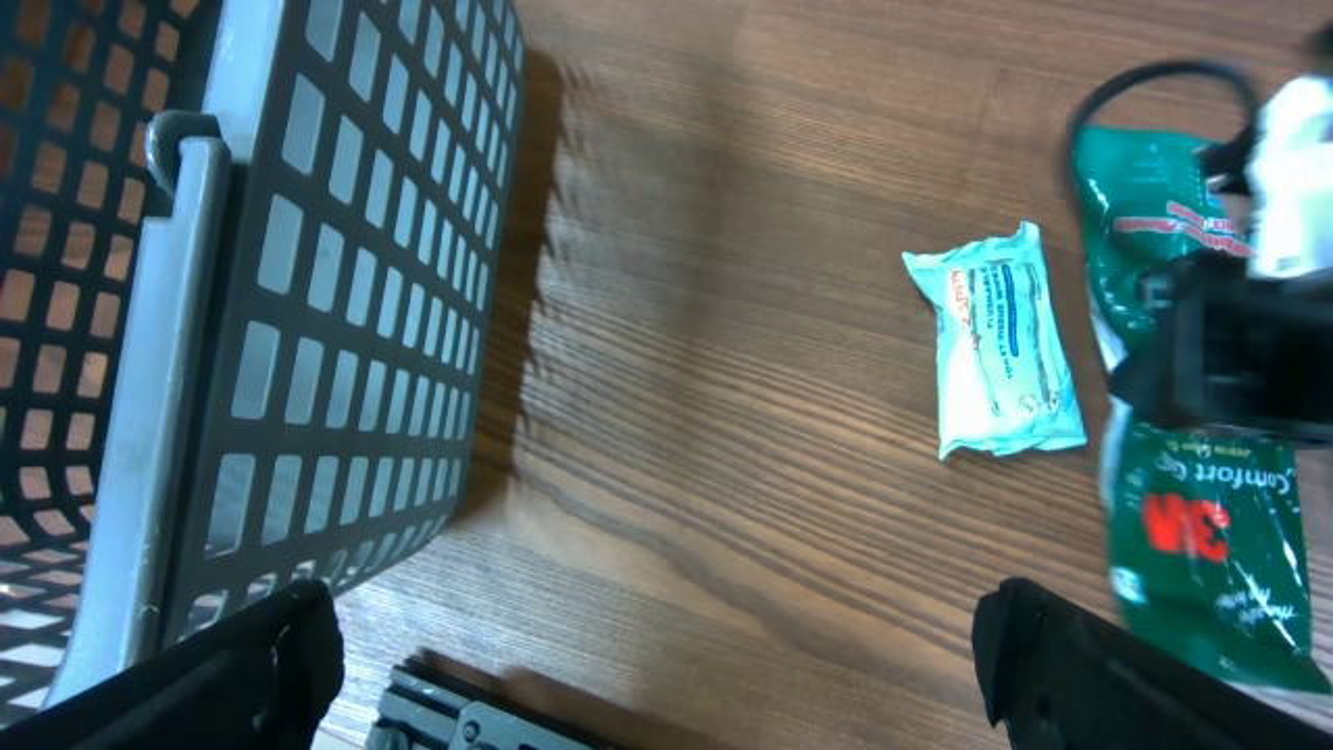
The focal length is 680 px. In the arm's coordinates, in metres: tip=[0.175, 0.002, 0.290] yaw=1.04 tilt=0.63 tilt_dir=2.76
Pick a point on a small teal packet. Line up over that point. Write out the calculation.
Small teal packet: pixel (1007, 382)
Spot straight below the gripper: (721, 519)
Error right in the picture ~ 0.152 m
Error up in the picture ~ 0.074 m
Picture right, in the arm's axes = (cos(yaw), sin(yaw)) = (cos(1.04), sin(1.04)) = (0.506, 0.862)
Picture up, in the arm's axes = (-sin(yaw), cos(yaw)) = (-0.862, 0.506)
Move = error right * picture right + error up * picture up = 0.152 * (0.506, 0.862) + 0.074 * (-0.862, 0.506) = (0.013, 0.168) m
New position = tip + move = (0.175, 0.002) + (0.013, 0.168) = (0.188, 0.170) m
Length of the move = sqrt(0.013**2 + 0.168**2) = 0.169 m
Lined up before the move (within 0.02 m)? 0.169 >= 0.02, so no
